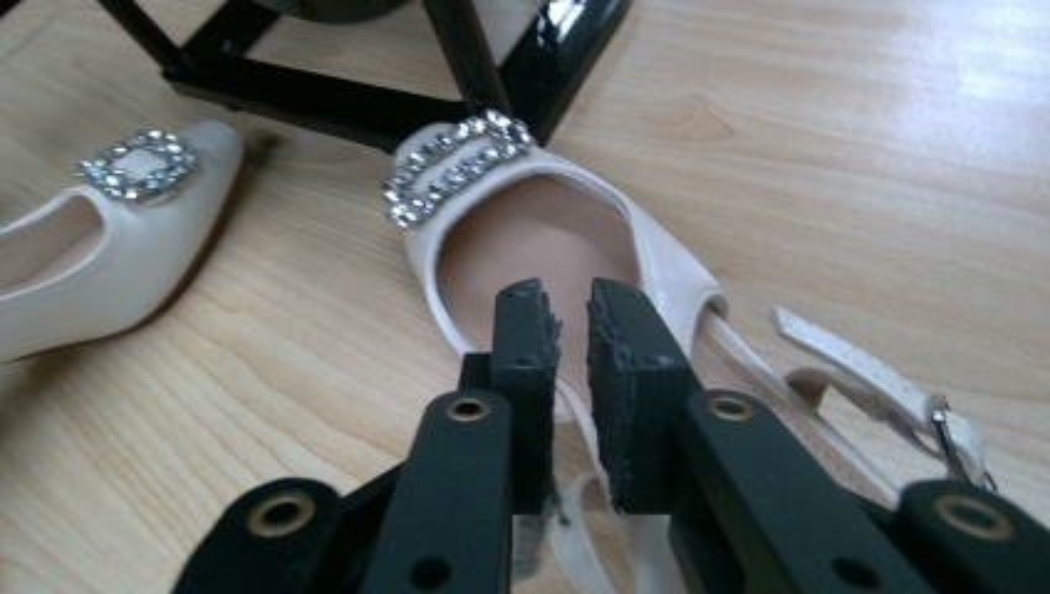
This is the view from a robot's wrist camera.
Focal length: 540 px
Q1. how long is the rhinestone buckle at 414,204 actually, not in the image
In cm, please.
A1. It comes to about 5.5 cm.

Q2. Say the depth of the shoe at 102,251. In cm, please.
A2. The depth is 22.1 cm.

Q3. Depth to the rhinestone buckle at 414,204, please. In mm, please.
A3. Around 182 mm.

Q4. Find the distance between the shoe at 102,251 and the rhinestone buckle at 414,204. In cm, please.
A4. Looks like 14.3 cm.

